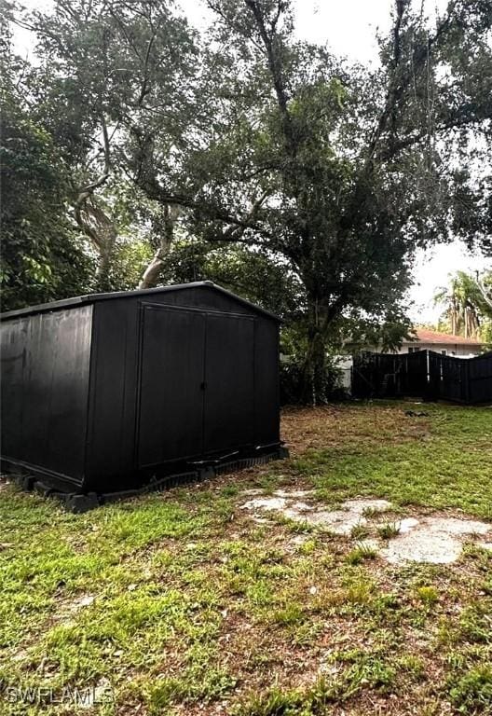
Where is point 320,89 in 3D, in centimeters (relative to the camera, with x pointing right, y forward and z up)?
(141, 741, 511)

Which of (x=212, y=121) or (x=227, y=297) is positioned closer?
(x=227, y=297)

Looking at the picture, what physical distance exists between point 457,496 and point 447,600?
1624 millimetres

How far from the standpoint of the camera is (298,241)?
28.3 ft

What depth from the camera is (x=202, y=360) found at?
4051 millimetres

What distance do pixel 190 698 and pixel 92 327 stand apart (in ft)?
8.54

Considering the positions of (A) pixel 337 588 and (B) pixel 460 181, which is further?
(B) pixel 460 181

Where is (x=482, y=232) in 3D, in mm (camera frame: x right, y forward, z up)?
(5133, 8438, 2723)

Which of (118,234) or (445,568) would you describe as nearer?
(445,568)

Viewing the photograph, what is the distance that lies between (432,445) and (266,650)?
14.8 ft

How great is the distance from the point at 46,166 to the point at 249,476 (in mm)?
5493

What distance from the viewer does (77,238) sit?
10.3m

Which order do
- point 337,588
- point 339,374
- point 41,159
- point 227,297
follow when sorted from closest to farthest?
point 337,588
point 227,297
point 41,159
point 339,374

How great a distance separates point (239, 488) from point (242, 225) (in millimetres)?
7013

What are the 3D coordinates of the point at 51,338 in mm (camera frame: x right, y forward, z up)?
(-1823, 3645, 179)

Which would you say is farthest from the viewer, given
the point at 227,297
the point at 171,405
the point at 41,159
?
the point at 41,159

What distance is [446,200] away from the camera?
290 inches

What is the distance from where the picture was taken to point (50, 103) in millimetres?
7523

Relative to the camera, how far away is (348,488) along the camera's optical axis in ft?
11.5

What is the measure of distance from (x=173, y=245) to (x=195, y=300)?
283 inches

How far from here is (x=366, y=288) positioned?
28.0 ft

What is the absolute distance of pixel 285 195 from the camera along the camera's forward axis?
822cm

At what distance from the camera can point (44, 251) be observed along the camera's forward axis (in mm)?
6547
